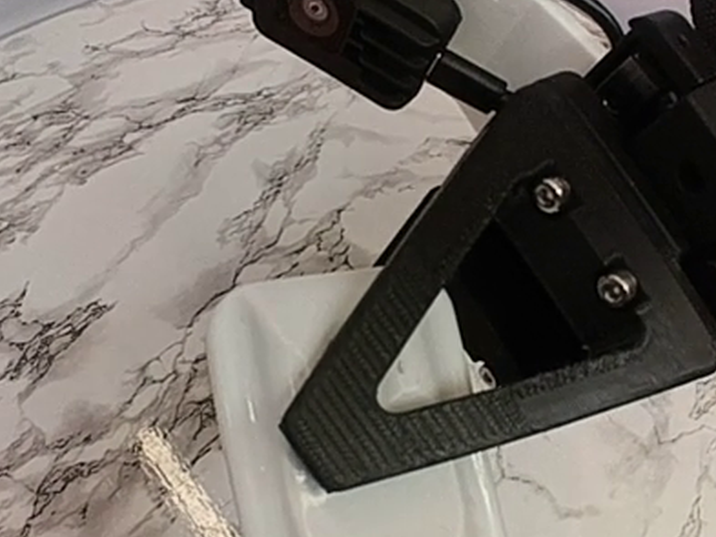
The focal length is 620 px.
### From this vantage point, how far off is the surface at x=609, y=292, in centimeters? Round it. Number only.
11

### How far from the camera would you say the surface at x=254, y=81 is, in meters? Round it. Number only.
0.45

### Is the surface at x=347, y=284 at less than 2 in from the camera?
nope

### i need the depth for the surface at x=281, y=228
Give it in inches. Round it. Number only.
14

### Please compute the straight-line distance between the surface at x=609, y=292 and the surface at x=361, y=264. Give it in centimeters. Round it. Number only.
26

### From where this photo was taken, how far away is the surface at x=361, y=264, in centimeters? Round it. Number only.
36

